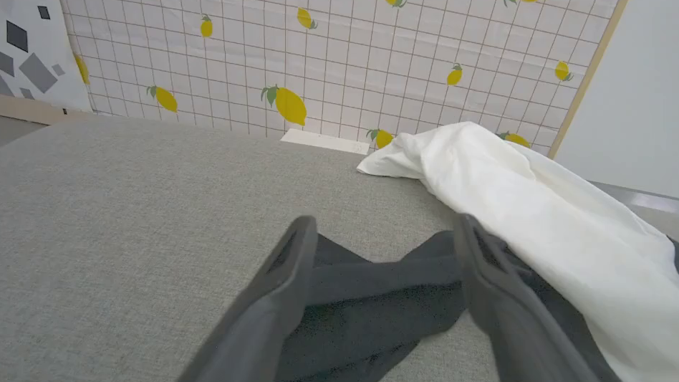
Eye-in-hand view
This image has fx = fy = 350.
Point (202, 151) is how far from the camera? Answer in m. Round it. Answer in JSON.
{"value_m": 0.38}
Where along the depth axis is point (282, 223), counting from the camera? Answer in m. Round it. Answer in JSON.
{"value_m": 0.28}
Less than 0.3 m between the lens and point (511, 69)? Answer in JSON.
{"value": false}
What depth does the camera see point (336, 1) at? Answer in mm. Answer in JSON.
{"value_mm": 770}
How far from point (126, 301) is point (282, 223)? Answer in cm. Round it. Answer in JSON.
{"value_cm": 11}
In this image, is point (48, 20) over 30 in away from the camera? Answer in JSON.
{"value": true}
